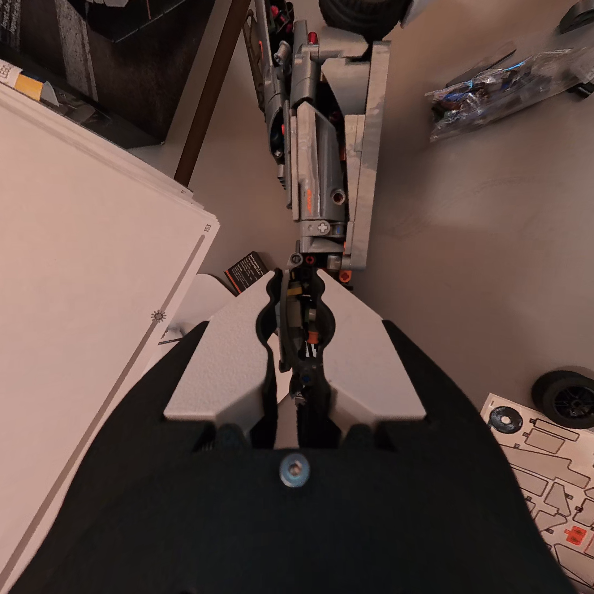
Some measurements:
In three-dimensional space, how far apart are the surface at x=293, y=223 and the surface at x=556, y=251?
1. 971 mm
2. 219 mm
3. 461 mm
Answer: 2. 219 mm
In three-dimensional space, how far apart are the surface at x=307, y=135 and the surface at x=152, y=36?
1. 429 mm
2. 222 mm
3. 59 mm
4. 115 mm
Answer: 2. 222 mm
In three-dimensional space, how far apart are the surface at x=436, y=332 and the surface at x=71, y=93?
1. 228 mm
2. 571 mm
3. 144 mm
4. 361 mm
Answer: 4. 361 mm
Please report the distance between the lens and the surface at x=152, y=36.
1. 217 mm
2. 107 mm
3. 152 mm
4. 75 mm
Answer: 1. 217 mm
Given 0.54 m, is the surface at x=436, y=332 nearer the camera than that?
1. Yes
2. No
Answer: 1. Yes
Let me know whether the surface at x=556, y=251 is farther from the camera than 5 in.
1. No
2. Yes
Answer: 2. Yes
